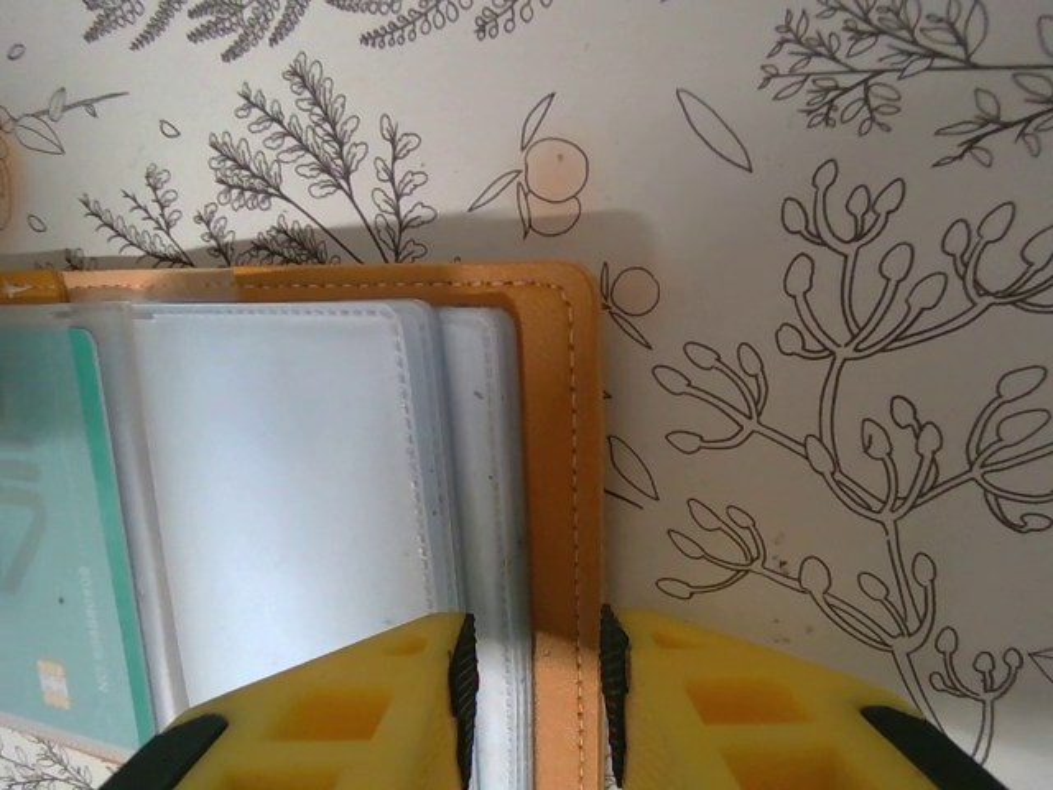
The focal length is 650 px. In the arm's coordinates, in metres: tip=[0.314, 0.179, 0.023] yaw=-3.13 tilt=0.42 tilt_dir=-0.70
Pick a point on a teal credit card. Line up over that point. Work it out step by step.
Teal credit card: pixel (71, 642)
Spot straight below the gripper: (548, 624)
Error right in the image ≈ -0.099 m
Error up in the image ≈ -0.019 m
Image right, in the arm's axes = (cos(yaw), sin(yaw)) = (cos(-3.13), sin(-3.13)) = (-1.000, -0.012)
Image up, in the arm's axes = (-sin(yaw), cos(yaw)) = (0.012, -1.000)
Move = error right × image right + error up × image up = -0.099 × (-1.000, -0.012) + (-0.019) × (0.012, -1.000) = (0.099, 0.020) m
New position = tip + move = (0.314, 0.179) + (0.099, 0.020) = (0.413, 0.199) m
Distance to move = √(0.099² + 0.020²) = 0.101 m
Lined up to begin with (within 0.02 m)? 0.101 ≥ 0.02, so no
